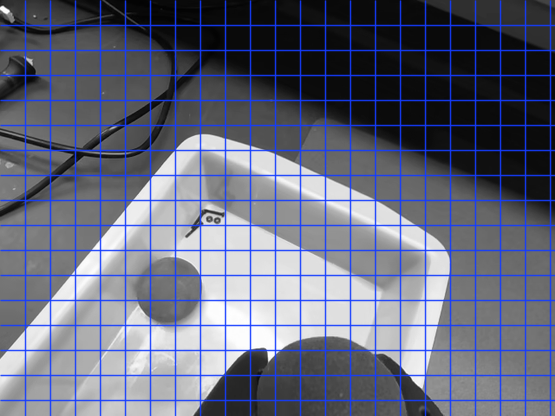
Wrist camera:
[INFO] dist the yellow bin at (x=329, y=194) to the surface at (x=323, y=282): 6.6 cm
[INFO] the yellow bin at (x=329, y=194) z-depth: 17.7 cm
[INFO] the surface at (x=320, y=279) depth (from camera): 20.8 cm
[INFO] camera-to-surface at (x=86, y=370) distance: 16.6 cm
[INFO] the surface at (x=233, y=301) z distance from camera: 19.6 cm
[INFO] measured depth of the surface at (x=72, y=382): 15.9 cm
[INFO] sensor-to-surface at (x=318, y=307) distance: 19.9 cm
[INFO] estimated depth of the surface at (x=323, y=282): 20.6 cm
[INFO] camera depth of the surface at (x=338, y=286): 20.6 cm
